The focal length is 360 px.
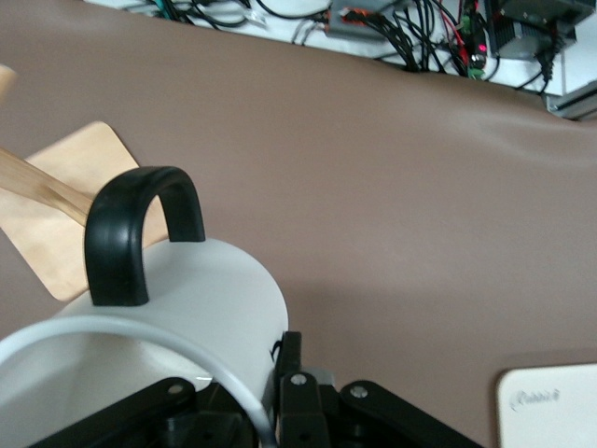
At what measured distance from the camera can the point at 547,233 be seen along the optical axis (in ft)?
1.923

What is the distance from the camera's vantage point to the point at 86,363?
0.147 m

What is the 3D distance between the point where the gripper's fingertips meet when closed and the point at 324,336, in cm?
33.3

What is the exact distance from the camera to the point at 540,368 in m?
0.551

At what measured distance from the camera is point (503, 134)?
23.21 inches

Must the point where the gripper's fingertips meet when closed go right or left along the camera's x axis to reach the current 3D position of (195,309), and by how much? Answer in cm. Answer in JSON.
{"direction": "left", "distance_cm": 2.3}

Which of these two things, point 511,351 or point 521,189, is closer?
point 511,351

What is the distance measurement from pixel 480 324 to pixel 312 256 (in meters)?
0.279

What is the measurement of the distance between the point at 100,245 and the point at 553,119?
0.738 meters

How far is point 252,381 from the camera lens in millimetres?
106

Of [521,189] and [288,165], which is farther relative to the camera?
[521,189]

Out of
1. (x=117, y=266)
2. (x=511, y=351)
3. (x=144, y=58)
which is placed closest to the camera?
(x=117, y=266)

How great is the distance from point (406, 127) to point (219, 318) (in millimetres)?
507

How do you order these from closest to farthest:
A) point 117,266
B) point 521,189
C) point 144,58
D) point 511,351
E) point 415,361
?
point 117,266
point 144,58
point 415,361
point 511,351
point 521,189

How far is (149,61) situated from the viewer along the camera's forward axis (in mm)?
475

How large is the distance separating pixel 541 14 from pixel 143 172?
695 mm

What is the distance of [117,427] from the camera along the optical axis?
96 millimetres

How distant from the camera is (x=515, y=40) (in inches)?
22.68

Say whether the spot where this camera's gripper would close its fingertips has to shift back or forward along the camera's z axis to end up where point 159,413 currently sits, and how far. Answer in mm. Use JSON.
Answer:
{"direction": "back", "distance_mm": 61}

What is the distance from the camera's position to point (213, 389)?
0.119m

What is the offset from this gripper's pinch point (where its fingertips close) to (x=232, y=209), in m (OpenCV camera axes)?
(-0.080, -0.087, 0.313)

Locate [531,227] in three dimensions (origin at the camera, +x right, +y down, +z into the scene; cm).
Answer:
(37.2, -0.1, 58.1)

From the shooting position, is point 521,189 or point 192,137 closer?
point 192,137

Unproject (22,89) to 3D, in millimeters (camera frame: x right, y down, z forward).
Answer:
(-339, -169, 437)

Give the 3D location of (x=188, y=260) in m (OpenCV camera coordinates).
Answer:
(-0.044, 0.013, 0.140)

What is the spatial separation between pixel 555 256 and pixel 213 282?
636 millimetres

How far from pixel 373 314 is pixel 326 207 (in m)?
0.162
